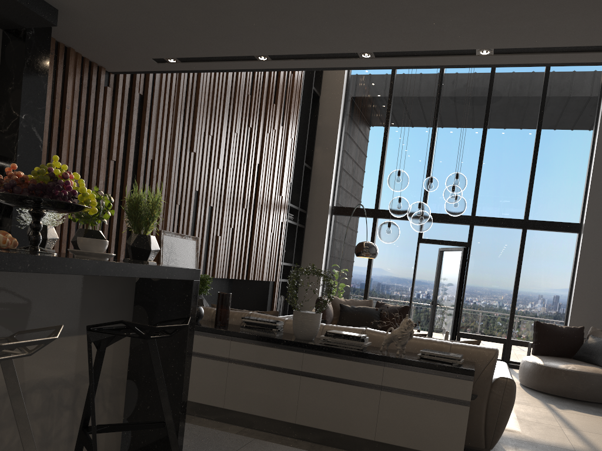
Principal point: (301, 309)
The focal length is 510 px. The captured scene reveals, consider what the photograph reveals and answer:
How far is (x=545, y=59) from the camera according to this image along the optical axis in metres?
3.13

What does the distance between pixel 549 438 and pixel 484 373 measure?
1.39m

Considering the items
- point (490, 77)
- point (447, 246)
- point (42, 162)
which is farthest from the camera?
point (447, 246)

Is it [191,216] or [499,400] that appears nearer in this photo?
[499,400]

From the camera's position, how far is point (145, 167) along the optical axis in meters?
4.84

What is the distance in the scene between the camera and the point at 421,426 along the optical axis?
11.1 ft

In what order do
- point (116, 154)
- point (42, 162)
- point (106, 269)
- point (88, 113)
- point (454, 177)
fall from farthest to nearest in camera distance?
1. point (454, 177)
2. point (116, 154)
3. point (88, 113)
4. point (42, 162)
5. point (106, 269)

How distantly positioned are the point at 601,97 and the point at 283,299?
6186mm

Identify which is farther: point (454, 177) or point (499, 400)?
point (454, 177)

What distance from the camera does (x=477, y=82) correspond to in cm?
898

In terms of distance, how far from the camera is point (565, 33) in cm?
281

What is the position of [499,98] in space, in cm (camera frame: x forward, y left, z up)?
(887, -342, 364)

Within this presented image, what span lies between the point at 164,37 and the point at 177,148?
6.13 ft

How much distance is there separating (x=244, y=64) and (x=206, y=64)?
1.01 ft

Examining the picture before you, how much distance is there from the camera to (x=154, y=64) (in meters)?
3.95

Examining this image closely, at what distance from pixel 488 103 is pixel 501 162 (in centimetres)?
105

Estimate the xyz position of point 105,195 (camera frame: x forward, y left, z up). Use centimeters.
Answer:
(222, 84, 49)

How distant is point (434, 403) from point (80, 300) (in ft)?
7.51

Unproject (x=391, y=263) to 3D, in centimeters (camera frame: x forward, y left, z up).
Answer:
(955, -167, 85)

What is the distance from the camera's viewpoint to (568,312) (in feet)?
28.0

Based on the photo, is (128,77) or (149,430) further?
(128,77)

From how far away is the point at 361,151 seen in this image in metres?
9.67

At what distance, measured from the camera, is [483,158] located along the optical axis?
8977 millimetres
